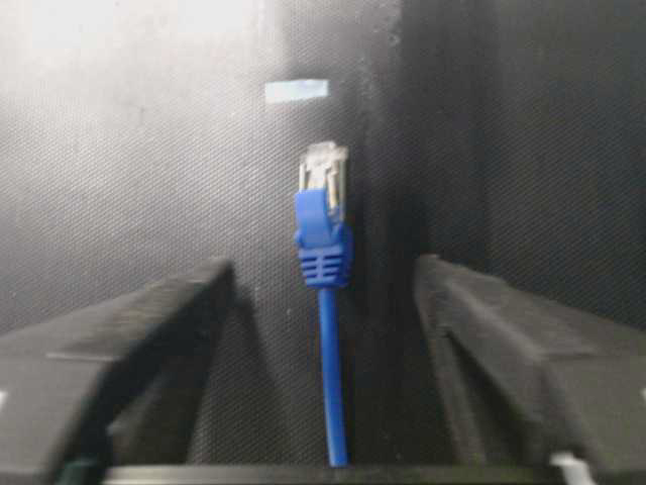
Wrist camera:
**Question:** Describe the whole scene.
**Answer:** A blue cable with a clear plastic connector at its end lies on a dark, finely textured surface, with the connector pointing away from the camera. A small pale strip sits just beyond the connector, and bright glare washes over the upper left. Two blurry dark gripper fingers reach in from the lower left and lower right, on either side of the cable.

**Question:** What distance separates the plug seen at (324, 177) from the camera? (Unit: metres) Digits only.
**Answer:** 0.162

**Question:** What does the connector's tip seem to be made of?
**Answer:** It seems to be made of clear plastic.

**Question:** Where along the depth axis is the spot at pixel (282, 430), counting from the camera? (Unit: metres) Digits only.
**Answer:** 0.161

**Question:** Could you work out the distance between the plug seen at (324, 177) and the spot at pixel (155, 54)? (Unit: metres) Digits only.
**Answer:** 0.067

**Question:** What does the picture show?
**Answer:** It shows the end of a blue network cable on a dark textured surface, between two dark gripper fingers.

